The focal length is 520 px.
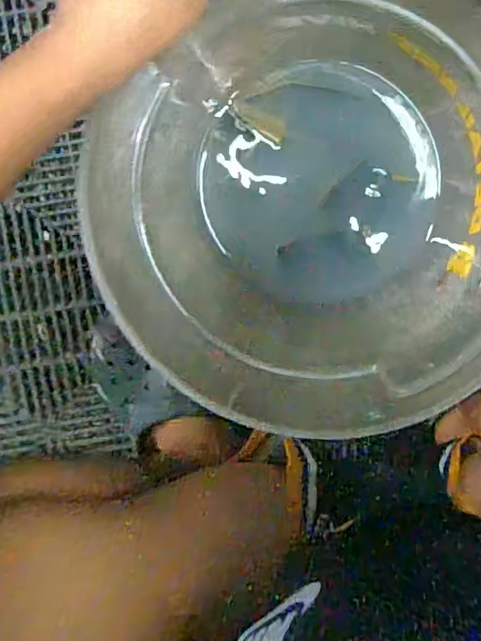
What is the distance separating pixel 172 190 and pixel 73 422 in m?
0.36

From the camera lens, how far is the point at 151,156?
0.41 m

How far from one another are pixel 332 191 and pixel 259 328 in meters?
0.17

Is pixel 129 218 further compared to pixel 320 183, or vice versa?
pixel 320 183

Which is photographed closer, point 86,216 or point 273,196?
point 86,216

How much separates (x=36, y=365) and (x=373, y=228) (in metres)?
0.43

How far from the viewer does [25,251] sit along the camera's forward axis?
2.150 ft

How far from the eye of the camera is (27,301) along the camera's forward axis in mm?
673

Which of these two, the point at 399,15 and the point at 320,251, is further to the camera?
the point at 320,251

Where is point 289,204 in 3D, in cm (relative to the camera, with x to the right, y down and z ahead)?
(5.4, -12.9, 55.8)

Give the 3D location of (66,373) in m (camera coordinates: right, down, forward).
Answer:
(-0.198, 0.049, 0.694)

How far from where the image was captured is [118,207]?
37.1cm

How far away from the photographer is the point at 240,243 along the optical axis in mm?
557

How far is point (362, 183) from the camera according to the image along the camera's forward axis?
54.2 cm

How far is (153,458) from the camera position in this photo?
24.30 inches

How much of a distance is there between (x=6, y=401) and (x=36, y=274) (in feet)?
0.51

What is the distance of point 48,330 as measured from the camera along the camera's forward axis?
682 mm

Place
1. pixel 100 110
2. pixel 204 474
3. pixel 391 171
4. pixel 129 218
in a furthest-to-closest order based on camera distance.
pixel 391 171
pixel 204 474
pixel 129 218
pixel 100 110

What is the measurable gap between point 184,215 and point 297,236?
138mm

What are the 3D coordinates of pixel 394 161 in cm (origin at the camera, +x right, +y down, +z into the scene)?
(16.5, -17.1, 52.1)

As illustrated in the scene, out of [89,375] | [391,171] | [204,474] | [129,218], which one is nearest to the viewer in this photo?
[129,218]

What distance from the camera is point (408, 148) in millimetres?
510

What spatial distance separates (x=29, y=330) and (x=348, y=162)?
0.42 meters
